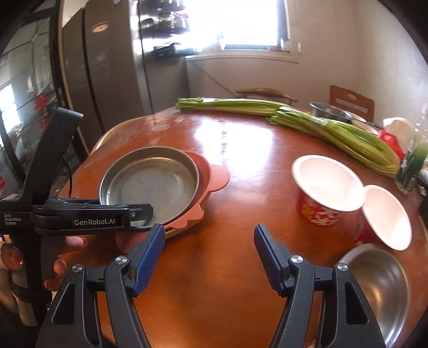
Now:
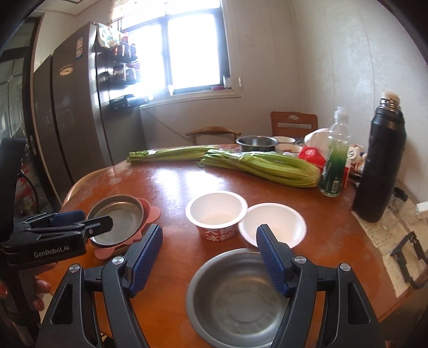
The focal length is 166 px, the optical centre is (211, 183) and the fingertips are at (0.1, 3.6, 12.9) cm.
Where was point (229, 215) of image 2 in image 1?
[331, 193]
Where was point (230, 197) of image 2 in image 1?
[338, 169]
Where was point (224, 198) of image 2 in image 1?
[331, 169]
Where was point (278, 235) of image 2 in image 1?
[380, 231]
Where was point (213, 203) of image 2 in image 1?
[315, 172]
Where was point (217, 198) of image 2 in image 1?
[322, 168]
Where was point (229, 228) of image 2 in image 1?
[350, 212]
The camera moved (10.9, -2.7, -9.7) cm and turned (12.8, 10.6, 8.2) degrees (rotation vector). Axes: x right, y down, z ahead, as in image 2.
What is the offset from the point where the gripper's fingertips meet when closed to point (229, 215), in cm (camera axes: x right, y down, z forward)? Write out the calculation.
Same point in image 1: (331, 193)
Lens distortion: too large to triangulate
Estimated depth ≈ 33.4 cm
Right of the camera ≈ 3.7 cm
Down from the camera ≈ 6.6 cm
Offset = (right, down, depth) - fingertips = (3.7, 6.6, 33.4) - (0.1, 3.6, 12.9) = (3.6, 3.0, 20.5) cm
Between the fingers? no
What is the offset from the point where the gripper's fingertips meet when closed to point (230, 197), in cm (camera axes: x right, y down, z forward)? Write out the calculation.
Same point in image 1: (338, 169)
Lens distortion: too large to triangulate
Estimated depth ≈ 32.3 cm
Right of the camera = (x - centre x) * depth / focal length = (230 - 211) * 32.3 / 166 = 3.7 cm
Down from the camera = (y - centre y) * depth / focal length = (197 - 183) * 32.3 / 166 = 2.7 cm
Offset = (right, down, depth) - fingertips = (3.7, 2.7, 32.3) - (0.1, 3.6, 12.9) = (3.6, -0.9, 19.4) cm
Between the fingers? no
